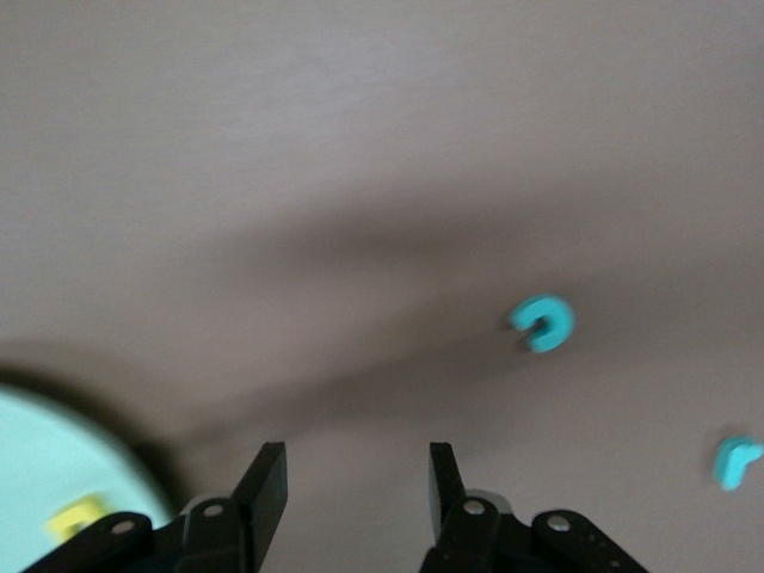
From the fingertips, how far forward (along the gripper axis) is the green plate at pixel (49,460) (millimeters)? Roughly is fine. Just the number.
=> 48
Tell me the sideways distance I'd have to cover to line up with the green plate at pixel (49,460). Report lengths in millimeters. Roughly is fine. Just the number. Use signs: + is right.
=> -147
